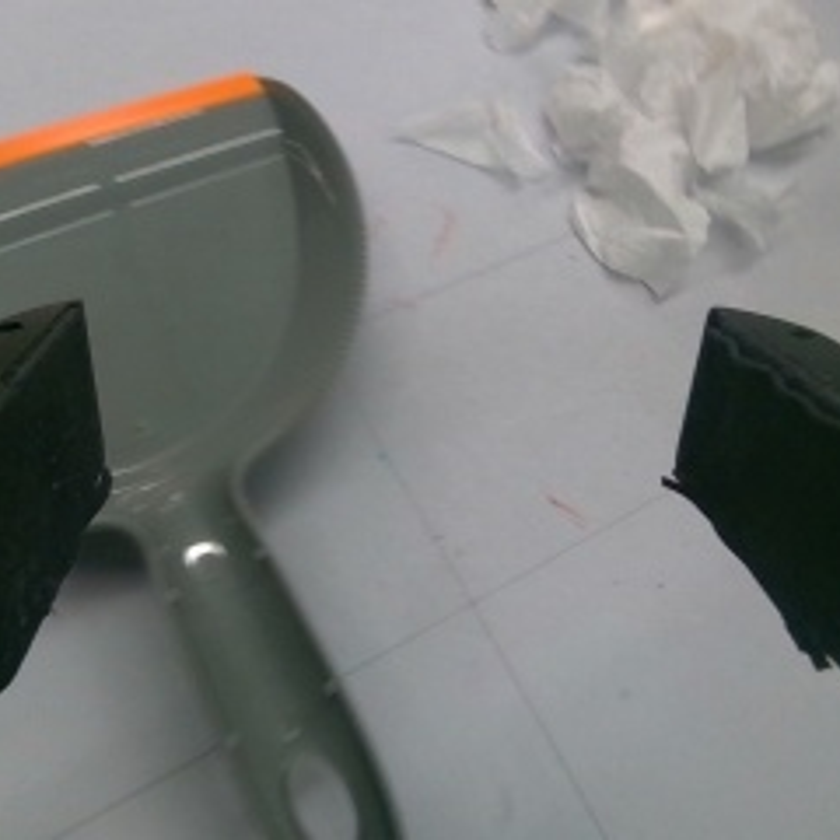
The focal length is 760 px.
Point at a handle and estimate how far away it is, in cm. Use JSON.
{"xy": [292, 740], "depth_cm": 16.3}
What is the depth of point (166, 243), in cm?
24.4
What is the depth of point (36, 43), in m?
0.269
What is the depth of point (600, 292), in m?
0.257
